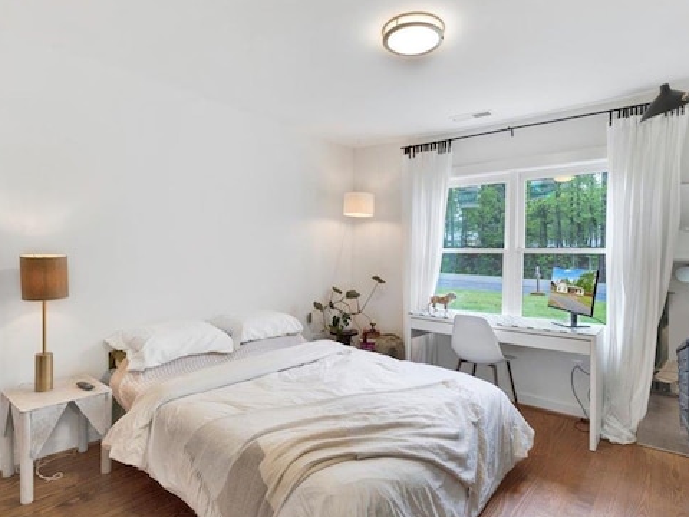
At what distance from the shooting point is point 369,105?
10.9 feet

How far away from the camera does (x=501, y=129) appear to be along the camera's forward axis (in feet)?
12.1

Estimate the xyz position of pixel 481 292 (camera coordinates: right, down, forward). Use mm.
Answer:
(1367, 336, 3904)

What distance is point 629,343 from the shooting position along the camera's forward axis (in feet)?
9.36

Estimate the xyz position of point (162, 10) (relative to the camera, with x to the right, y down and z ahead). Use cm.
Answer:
(-92, -127, 213)

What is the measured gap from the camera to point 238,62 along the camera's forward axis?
8.80ft

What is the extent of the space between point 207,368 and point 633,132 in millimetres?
3448

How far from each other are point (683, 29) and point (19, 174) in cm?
385

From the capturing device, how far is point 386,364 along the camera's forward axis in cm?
273

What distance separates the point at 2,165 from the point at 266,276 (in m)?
2.00

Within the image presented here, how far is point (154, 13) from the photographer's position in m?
2.16

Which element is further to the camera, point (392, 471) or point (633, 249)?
point (633, 249)

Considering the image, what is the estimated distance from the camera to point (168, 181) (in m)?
3.18

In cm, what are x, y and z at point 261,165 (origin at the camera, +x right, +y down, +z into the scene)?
(-76, -86, 381)

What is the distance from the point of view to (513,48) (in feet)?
7.66

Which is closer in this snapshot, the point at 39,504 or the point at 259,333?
the point at 39,504

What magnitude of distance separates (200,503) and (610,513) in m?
2.05

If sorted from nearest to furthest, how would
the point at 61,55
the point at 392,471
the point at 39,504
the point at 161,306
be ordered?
the point at 392,471 → the point at 39,504 → the point at 61,55 → the point at 161,306

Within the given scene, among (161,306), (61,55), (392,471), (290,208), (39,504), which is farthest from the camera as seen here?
(290,208)

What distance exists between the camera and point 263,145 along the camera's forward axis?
3807 millimetres

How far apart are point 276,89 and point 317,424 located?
8.02 feet

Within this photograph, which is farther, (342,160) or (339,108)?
(342,160)

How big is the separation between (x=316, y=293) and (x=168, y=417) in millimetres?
2375
